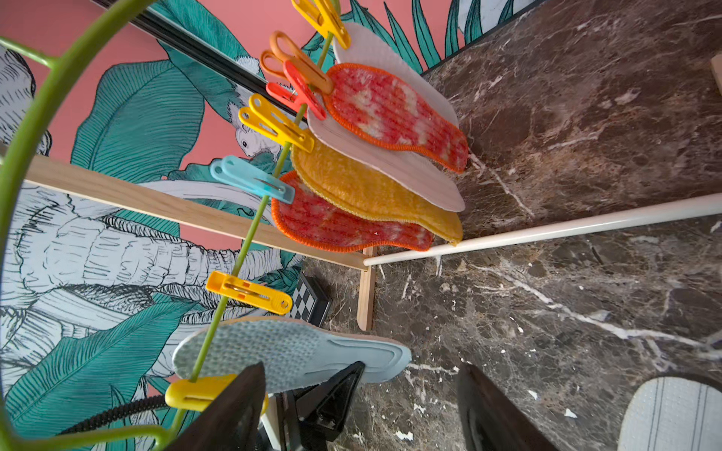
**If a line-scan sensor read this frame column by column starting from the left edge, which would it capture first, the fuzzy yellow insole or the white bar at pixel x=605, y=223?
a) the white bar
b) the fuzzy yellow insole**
b)

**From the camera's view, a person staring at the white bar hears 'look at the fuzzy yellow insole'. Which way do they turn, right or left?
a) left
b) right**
a)

